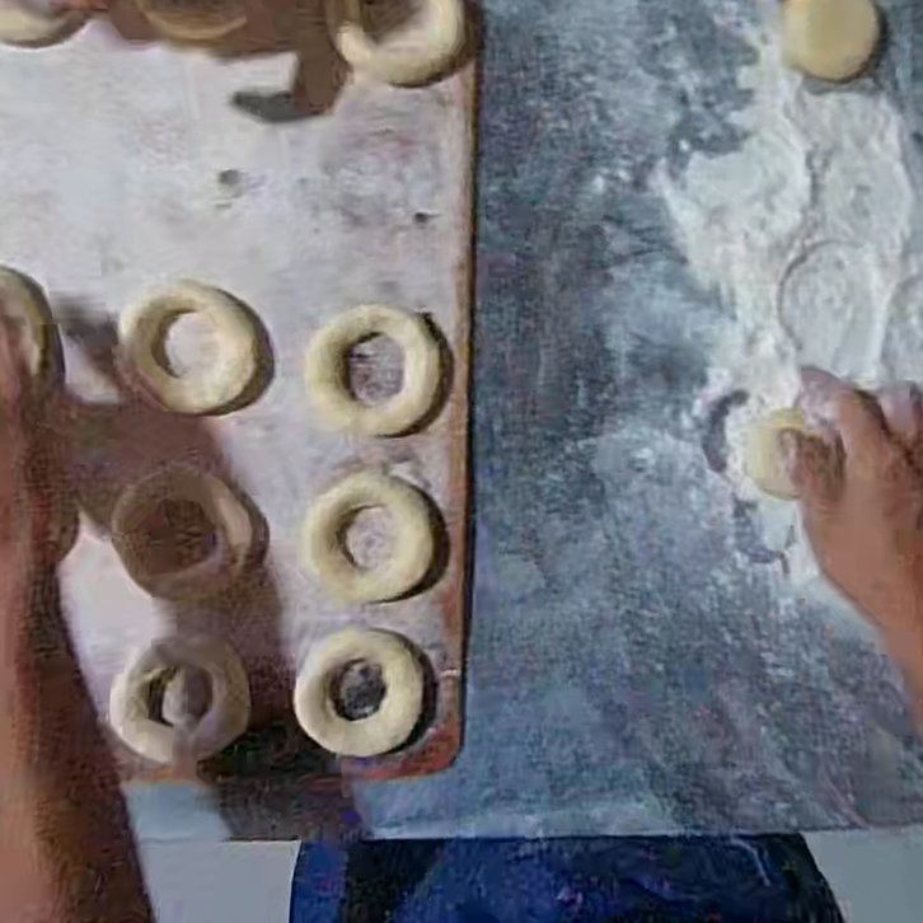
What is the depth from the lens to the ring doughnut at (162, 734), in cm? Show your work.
Edges: (109, 700), (250, 700)
Actual span across the view ~ 8.0 cm
Span in pixels = 250 - 109 = 141 px
Focal length ~ 860 px
Distance from the camera = focal length * actual span / span in pixels = 860 * 8.0 / 141 = 48.8 cm
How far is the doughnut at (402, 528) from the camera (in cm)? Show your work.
Edges: (301, 535), (438, 534)
Actual span across the view ~ 7.8 cm
Span in pixels = sqrt((438 - 301)**2 + (535 - 534)**2) = 137 px
Distance from the camera = focal length * actual span / span in pixels = 860 * 7.8 / 137 = 49.0 cm
